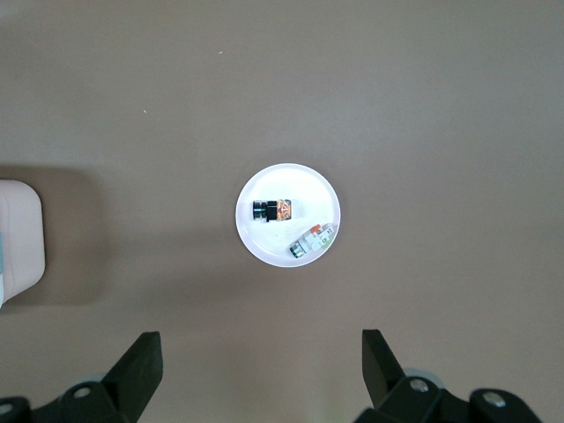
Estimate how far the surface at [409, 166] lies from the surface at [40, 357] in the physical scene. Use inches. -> My estimate is 31.0 in.
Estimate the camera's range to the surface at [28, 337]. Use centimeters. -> Looks like 64.9 cm.
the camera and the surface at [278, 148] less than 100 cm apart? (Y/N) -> Y
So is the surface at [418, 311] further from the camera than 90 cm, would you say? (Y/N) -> N
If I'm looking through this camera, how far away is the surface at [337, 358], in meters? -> Approximately 0.653 m.
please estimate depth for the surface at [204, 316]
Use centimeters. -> Approximately 64.3 cm.
